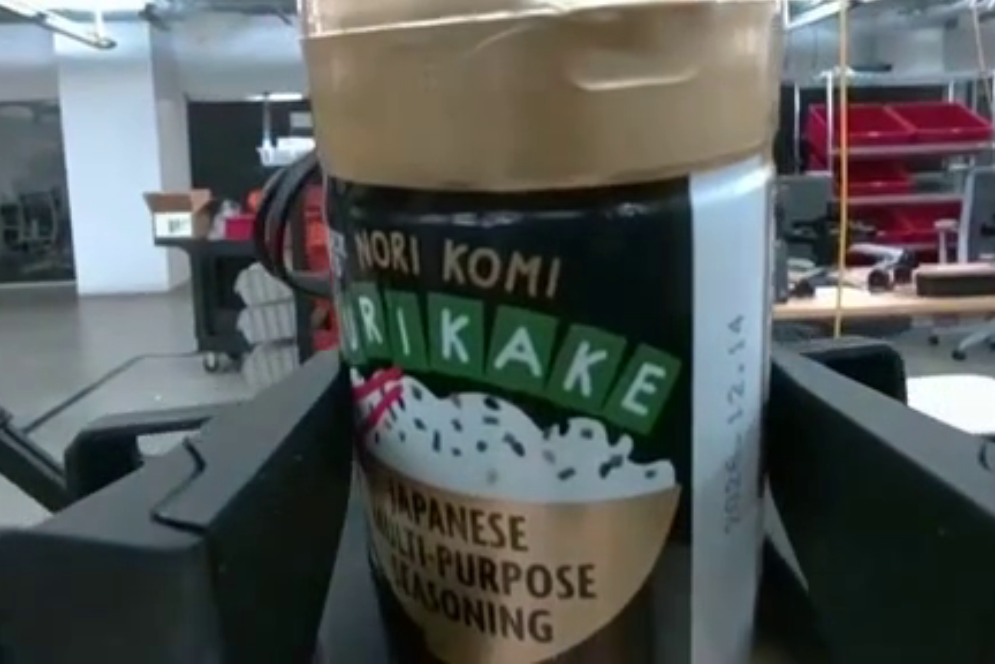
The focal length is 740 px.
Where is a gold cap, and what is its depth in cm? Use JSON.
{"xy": [542, 54], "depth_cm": 6.8}
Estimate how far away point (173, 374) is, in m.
3.916
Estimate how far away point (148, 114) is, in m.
5.232
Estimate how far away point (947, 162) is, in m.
4.419
